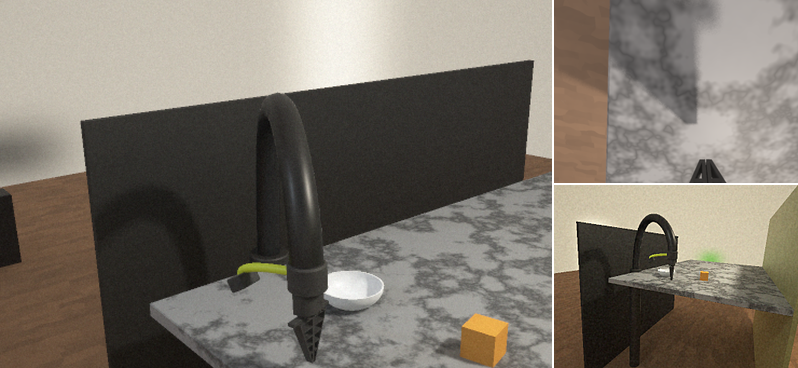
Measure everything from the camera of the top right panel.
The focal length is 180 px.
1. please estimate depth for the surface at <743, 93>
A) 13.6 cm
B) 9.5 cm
A
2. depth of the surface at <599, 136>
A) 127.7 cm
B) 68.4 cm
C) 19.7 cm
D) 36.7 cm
A
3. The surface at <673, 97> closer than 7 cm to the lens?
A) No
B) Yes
A
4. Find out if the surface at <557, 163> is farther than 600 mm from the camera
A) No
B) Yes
B
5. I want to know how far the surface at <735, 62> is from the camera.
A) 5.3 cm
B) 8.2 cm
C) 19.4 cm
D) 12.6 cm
D
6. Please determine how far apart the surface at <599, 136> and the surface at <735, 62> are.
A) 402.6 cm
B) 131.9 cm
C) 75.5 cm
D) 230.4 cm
B
